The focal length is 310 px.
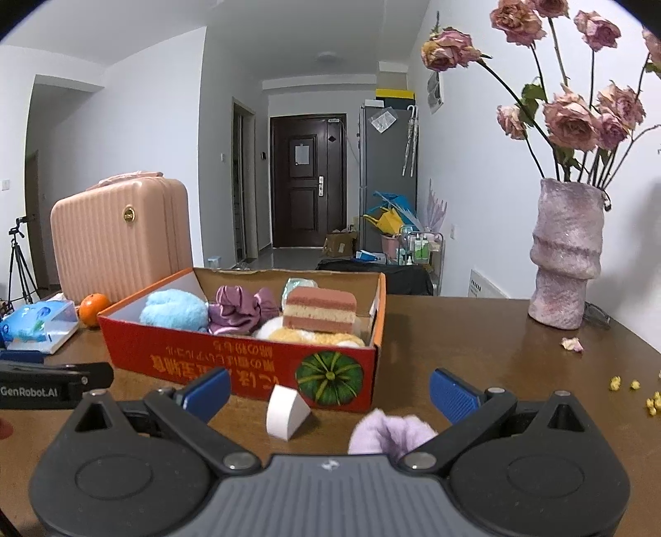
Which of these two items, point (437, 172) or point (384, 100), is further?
point (384, 100)

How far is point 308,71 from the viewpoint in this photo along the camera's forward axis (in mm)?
3433

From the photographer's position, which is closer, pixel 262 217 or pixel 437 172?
pixel 437 172

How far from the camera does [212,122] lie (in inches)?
98.80

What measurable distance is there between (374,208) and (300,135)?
94.60 inches

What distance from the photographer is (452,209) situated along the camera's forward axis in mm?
1691

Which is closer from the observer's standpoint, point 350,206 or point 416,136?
point 416,136

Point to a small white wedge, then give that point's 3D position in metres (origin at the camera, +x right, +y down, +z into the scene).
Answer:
(285, 411), at (-0.036, 0.089, 0.230)

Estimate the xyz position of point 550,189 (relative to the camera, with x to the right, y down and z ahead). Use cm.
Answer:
(34.1, -17.0, 36.9)

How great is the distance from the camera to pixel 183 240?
1.742ft

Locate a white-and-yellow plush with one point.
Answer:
[314,337]

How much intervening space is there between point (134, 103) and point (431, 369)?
11.277 ft

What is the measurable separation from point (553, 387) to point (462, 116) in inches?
62.19

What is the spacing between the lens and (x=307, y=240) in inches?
188.83

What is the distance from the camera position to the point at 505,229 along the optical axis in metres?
1.02

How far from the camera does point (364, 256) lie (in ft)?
9.46

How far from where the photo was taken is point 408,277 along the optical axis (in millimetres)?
1147

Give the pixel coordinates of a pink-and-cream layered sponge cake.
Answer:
[320, 310]

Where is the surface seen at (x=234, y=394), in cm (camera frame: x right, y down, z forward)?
(-9.6, 9.5, 28.3)

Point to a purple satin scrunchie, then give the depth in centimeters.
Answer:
(238, 310), 33.4 centimeters

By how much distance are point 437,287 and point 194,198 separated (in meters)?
2.17
